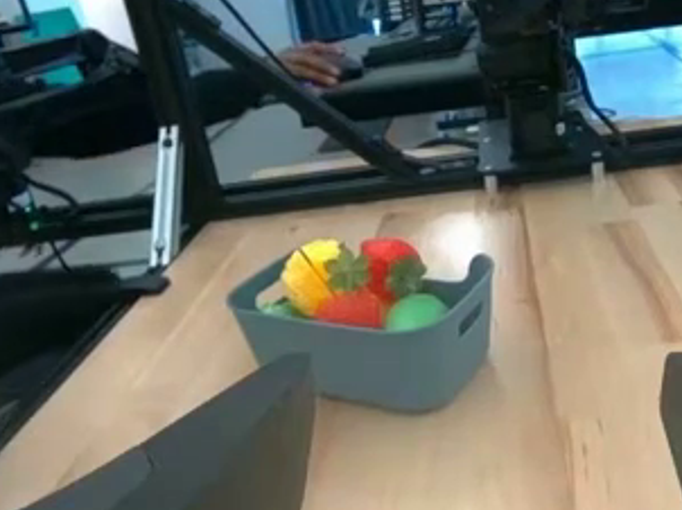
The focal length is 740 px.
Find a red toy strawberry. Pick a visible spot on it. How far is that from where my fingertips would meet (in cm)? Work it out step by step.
Where the fingertips would meet: at (501, 375), depth ≈ 10.9 cm
Red toy strawberry: at (398, 269), depth ≈ 43.7 cm
Ahead = object depth - fingertip depth = 43.7 - 10.9 = 32.8 cm
Right of the fingertips ≈ -2.9 cm
Down from the fingertips ≈ -0.7 cm
Distance = sqrt(ahead^2 + right^2 + down^2) = sqrt(32.8^2 + (-2.9)^2 + (-0.7)^2) = 32.9 cm
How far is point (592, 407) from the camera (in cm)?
39.3
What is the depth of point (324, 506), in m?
0.354
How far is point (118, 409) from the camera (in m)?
0.464
